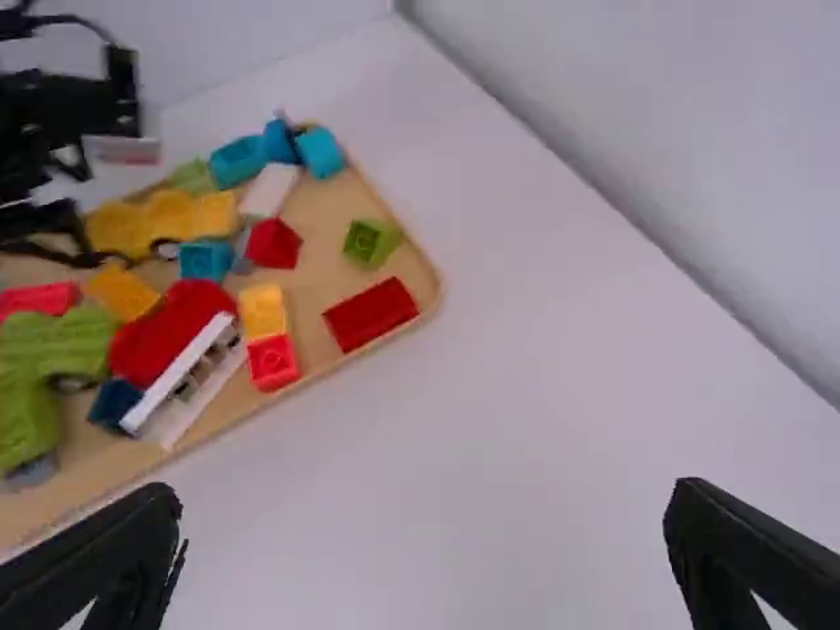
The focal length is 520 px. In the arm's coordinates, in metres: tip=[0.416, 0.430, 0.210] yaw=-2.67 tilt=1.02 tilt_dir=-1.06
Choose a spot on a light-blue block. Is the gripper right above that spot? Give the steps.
Light-blue block: at (319, 150)
Where the gripper would land: (456, 604)
Offset right in the image ~ -0.110 m
Offset up in the image ~ 0.366 m
Image right, in the arm's axes = (cos(yaw), sin(yaw)) = (cos(-2.67), sin(-2.67)) = (-0.891, -0.454)
Image up, in the arm's axes = (-sin(yaw), cos(yaw)) = (0.454, -0.891)
Move = offset right * image right + offset up * image up = -0.110 * (-0.891, -0.454) + 0.366 * (0.454, -0.891) = (0.264, -0.276) m
Target = tip + move = (0.416, 0.430) + (0.264, -0.276) = (0.680, 0.154) m
Length of the move = sqrt(0.264**2 + (-0.276)**2) = 0.382 m
Lined up (within 0.02 m)? 0.382 >= 0.02, so no
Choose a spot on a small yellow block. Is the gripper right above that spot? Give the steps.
Small yellow block: at (124, 294)
Where the gripper would land: (456, 604)
Offset right in the image ~ -0.254 m
Offset up in the image ~ 0.216 m
Image right, in the arm's axes = (cos(yaw), sin(yaw)) = (cos(-2.67), sin(-2.67)) = (-0.891, -0.454)
Image up, in the arm's axes = (-sin(yaw), cos(yaw)) = (0.454, -0.891)
Move = offset right * image right + offset up * image up = -0.254 * (-0.891, -0.454) + 0.216 * (0.454, -0.891) = (0.324, -0.077) m
Target = tip + move = (0.416, 0.430) + (0.324, -0.077) = (0.740, 0.353) m
Length of the move = sqrt(0.324**2 + (-0.077)**2) = 0.333 m
Lined up (within 0.02 m)? 0.333 >= 0.02, so no
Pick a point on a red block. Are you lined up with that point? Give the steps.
Red block: at (362, 318)
Where the gripper would land: (456, 604)
Offset right in the image ~ -0.060 m
Offset up in the image ~ 0.186 m
Image right, in the arm's axes = (cos(yaw), sin(yaw)) = (cos(-2.67), sin(-2.67)) = (-0.891, -0.454)
Image up, in the arm's axes = (-sin(yaw), cos(yaw)) = (0.454, -0.891)
Move = offset right * image right + offset up * image up = -0.060 * (-0.891, -0.454) + 0.186 * (0.454, -0.891) = (0.138, -0.138) m
Target = tip + move = (0.416, 0.430) + (0.138, -0.138) = (0.554, 0.292) m
Length of the move = sqrt(0.138**2 + (-0.138)**2) = 0.195 m
Lined up (within 0.02 m)? 0.195 >= 0.02, so no
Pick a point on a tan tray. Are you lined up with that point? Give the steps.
Tan tray: at (100, 462)
Where the gripper would land: (456, 604)
Offset right in the image ~ -0.247 m
Offset up in the image ~ 0.090 m
Image right, in the arm's axes = (cos(yaw), sin(yaw)) = (cos(-2.67), sin(-2.67)) = (-0.891, -0.454)
Image up, in the arm's axes = (-sin(yaw), cos(yaw)) = (0.454, -0.891)
Move = offset right * image right + offset up * image up = -0.247 * (-0.891, -0.454) + 0.090 * (0.454, -0.891) = (0.261, 0.032) m
Target = tip + move = (0.416, 0.430) + (0.261, 0.032) = (0.677, 0.462) m
Length of the move = sqrt(0.261**2 + 0.032**2) = 0.263 m
Lined up (within 0.02 m)? 0.263 >= 0.02, so no
